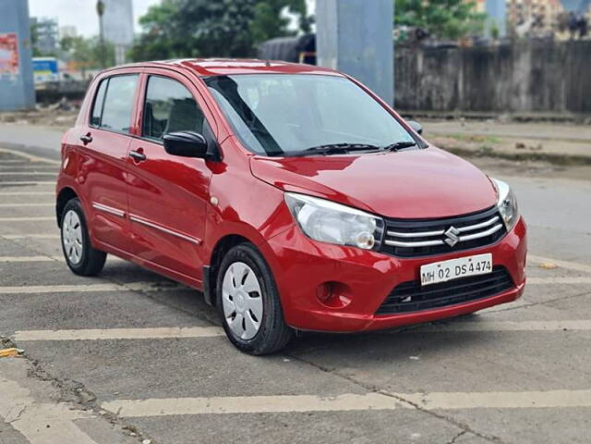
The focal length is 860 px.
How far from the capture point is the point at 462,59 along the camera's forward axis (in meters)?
24.3

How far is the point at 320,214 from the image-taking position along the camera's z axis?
454cm

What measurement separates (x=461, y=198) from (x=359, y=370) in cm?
110

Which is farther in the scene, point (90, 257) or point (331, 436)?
point (90, 257)

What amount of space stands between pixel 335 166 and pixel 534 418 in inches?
71.7

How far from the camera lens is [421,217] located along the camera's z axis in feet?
14.9

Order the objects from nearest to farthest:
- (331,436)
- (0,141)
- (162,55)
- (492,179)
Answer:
1. (331,436)
2. (492,179)
3. (0,141)
4. (162,55)

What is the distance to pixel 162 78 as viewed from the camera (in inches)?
239

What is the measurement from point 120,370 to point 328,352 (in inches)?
46.3

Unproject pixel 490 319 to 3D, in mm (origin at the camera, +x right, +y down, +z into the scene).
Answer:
(1265, 631, 5582)

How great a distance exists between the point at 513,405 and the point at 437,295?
799mm

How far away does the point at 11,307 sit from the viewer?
240 inches

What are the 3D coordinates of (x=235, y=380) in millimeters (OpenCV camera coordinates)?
(-319, 834, 4539)

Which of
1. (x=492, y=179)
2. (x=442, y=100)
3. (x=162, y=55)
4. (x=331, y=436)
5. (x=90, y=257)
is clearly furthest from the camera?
(x=162, y=55)

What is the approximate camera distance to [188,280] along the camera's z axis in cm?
554

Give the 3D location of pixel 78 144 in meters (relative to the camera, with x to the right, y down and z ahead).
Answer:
(-1.73, -0.61, 6.87)

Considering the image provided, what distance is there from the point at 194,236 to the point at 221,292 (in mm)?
441

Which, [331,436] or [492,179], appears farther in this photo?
[492,179]

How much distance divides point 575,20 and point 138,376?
2293 centimetres

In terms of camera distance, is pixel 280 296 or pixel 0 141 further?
pixel 0 141

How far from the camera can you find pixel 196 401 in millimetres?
4254

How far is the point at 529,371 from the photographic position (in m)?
4.59

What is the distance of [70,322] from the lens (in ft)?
18.7
